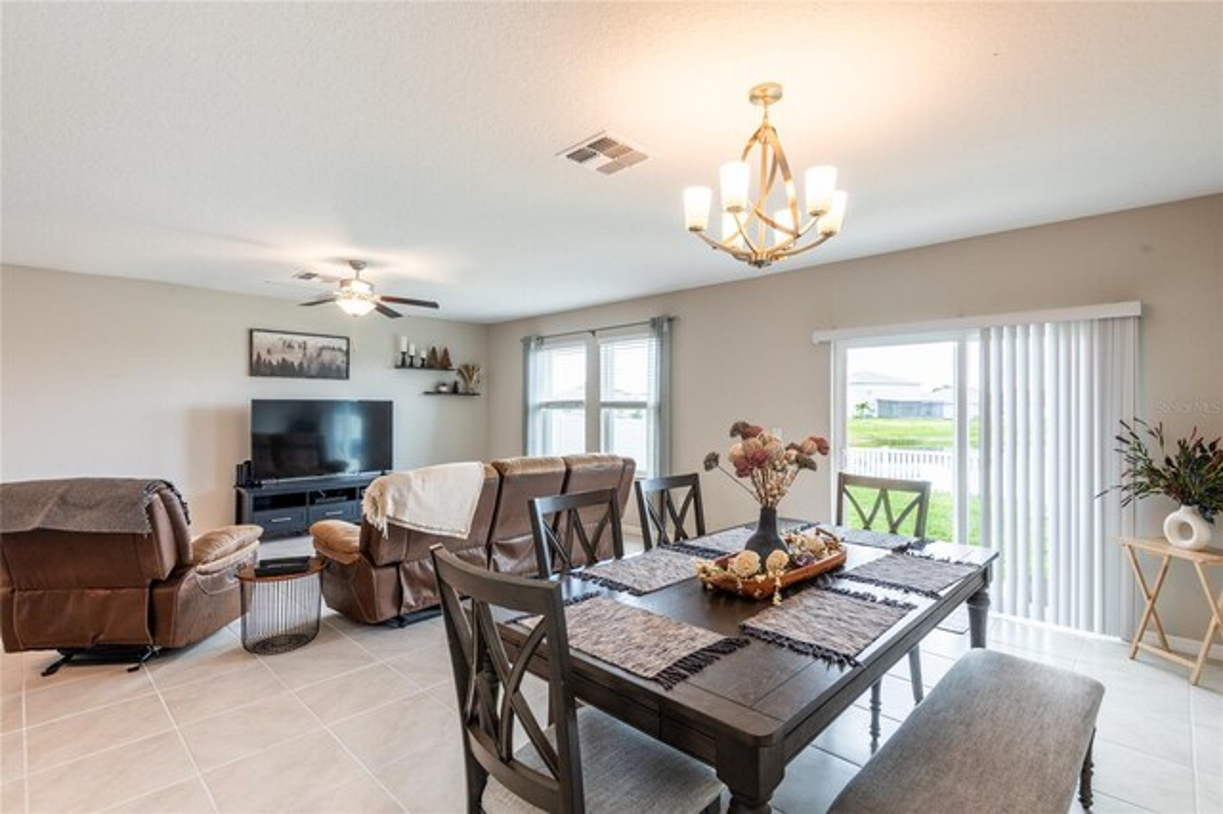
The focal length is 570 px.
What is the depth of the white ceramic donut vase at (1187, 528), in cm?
289.1
